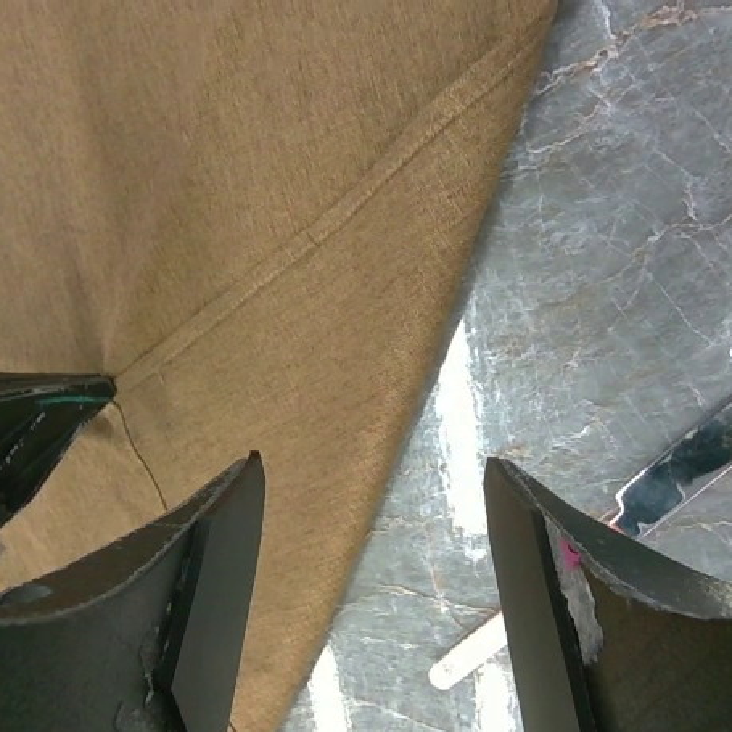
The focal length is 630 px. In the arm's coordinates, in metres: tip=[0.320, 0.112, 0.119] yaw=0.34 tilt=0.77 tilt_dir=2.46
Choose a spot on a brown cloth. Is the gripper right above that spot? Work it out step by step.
Brown cloth: pixel (214, 205)
Where the gripper would land: (500, 383)
Gap right in the picture ≈ -0.129 m
Gap up in the picture ≈ 0.069 m
Picture right, in the arm's axes = (cos(yaw), sin(yaw)) = (cos(0.34), sin(0.34)) = (0.943, 0.333)
Picture up, in the arm's axes = (-sin(yaw), cos(yaw)) = (-0.333, 0.943)
Move = gap right · picture right + gap up · picture up = -0.129 · (0.943, 0.333) + 0.069 · (-0.333, 0.943) = (-0.145, 0.022) m
Goal = tip + move = (0.320, 0.112) + (-0.145, 0.022) = (0.175, 0.134) m
Length of the move = √((-0.145)² + 0.022²) = 0.147 m
Lined up (within 0.02 m)? 0.147 ≥ 0.02, so no
